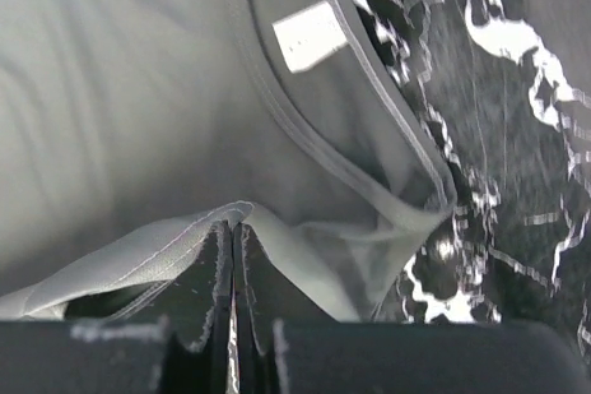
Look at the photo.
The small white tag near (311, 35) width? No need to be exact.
approx. 0.03 m
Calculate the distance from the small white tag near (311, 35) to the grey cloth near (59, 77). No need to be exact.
approx. 0.15 m
